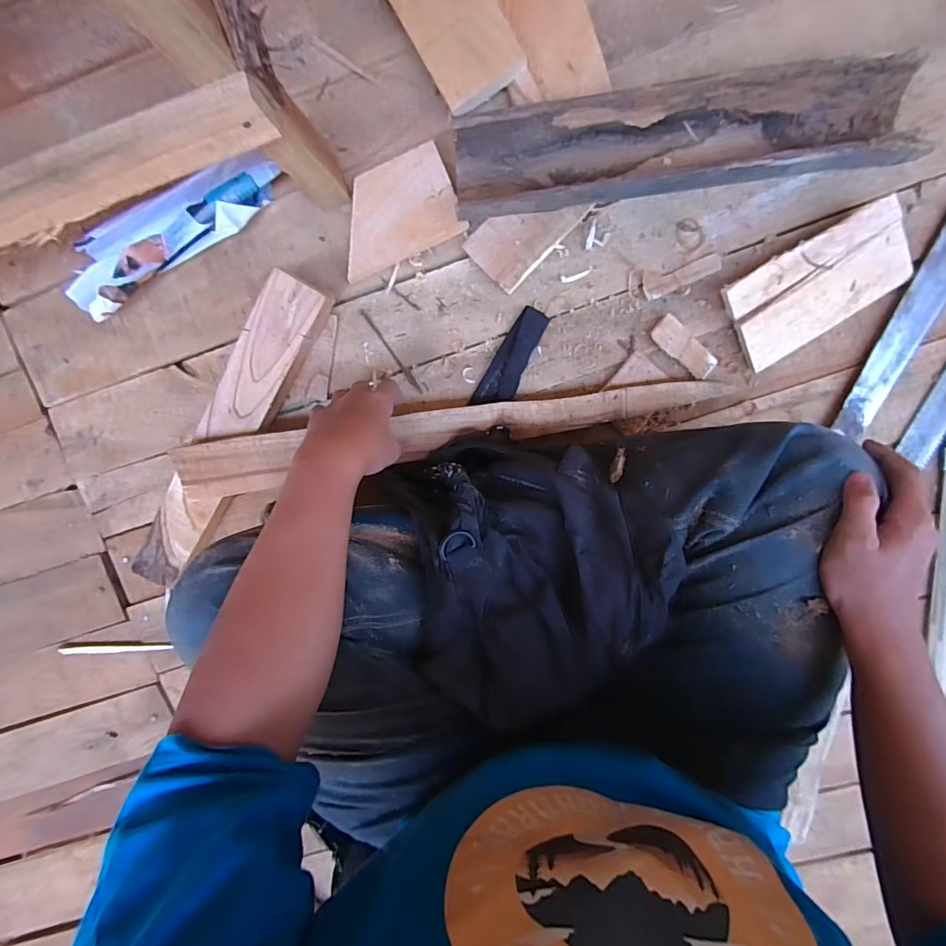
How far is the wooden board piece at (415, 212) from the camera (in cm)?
50.9
